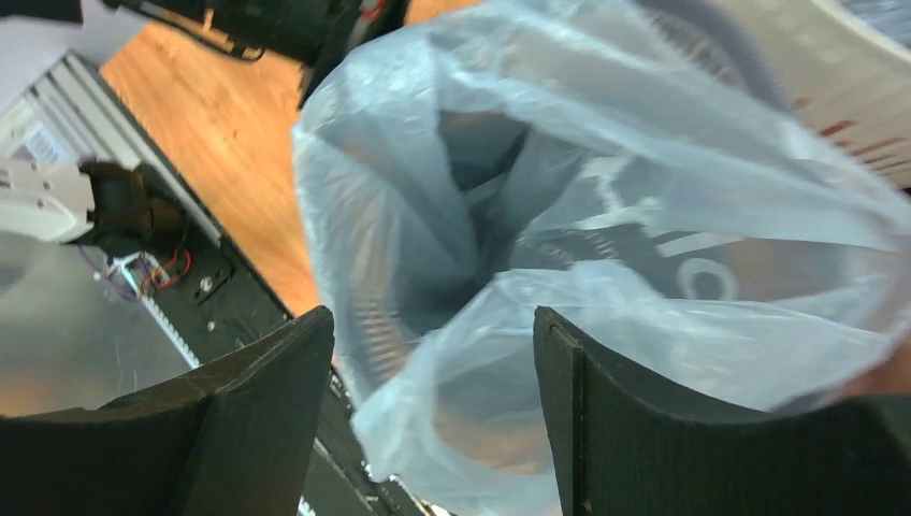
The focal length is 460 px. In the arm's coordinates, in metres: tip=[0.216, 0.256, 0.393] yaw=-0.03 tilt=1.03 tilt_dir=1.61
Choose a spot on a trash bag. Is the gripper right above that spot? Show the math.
Trash bag: at (536, 167)
Spot straight below the gripper: (452, 320)
Offset right in the image ≈ 0.046 m
Offset up in the image ≈ 0.107 m
Image right, in the arm's axes = (cos(yaw), sin(yaw)) = (cos(-0.03), sin(-0.03)) = (1.000, -0.030)
Image up, in the arm's axes = (-sin(yaw), cos(yaw)) = (0.030, 1.000)
Move = offset right · image right + offset up · image up = 0.046 · (1.000, -0.030) + 0.107 · (0.030, 1.000) = (0.049, 0.106) m
Target = tip + move = (0.216, 0.256) + (0.049, 0.106) = (0.265, 0.362) m
Distance to move = √(0.049² + 0.106²) = 0.117 m
Lined up (within 0.02 m)? 0.117 ≥ 0.02, so no
